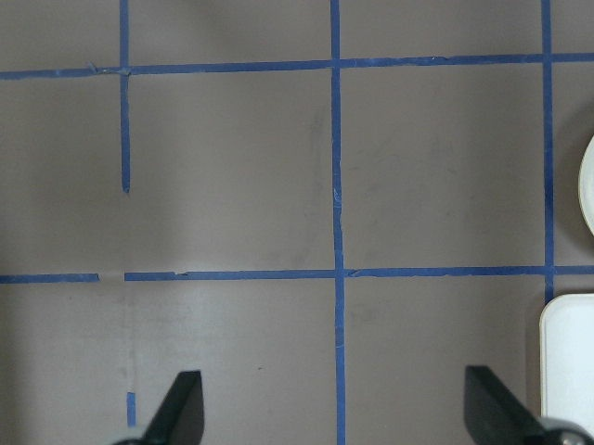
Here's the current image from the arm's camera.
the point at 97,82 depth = 496 millimeters
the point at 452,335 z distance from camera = 493 millimeters
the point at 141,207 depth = 500 millimeters
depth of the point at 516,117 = 483 millimeters
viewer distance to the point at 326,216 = 493 millimeters
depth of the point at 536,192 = 484 millimeters
